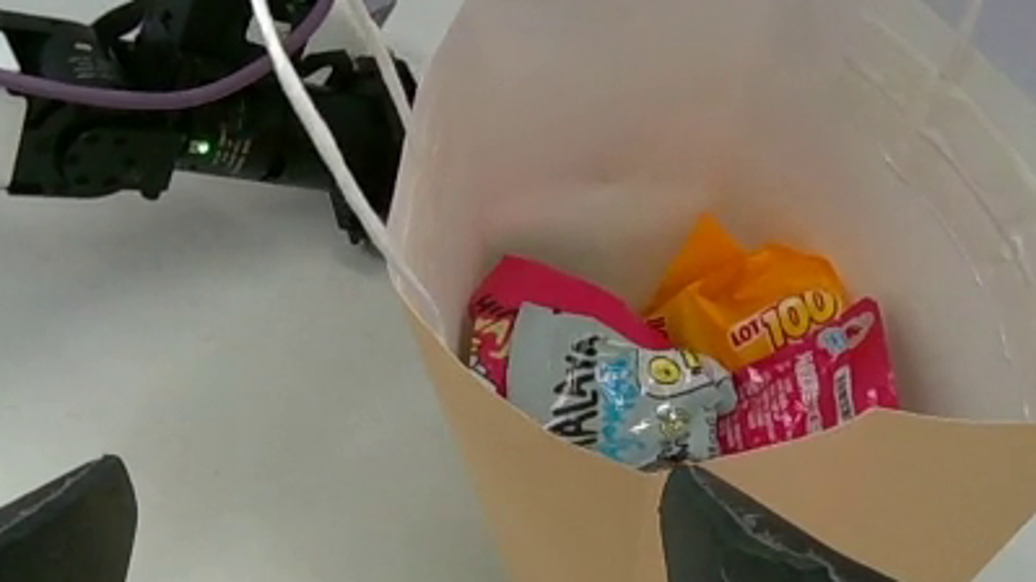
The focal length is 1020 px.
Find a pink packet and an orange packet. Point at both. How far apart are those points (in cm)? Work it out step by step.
Pink packet: at (811, 385), depth ≈ 38.6 cm
Orange packet: at (736, 305), depth ≈ 40.7 cm
Gap across the image ≈ 3.9 cm
Depth gap = 40.7 - 38.6 = 2.1 cm
Total distance = √(gap across the image² + depth gap²) = √(3.9² + 2.1²) = 4.4 cm
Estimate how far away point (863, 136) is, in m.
0.359
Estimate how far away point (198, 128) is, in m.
0.496
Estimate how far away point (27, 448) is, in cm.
56.4
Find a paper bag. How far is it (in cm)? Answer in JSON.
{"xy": [759, 84], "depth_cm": 38.1}
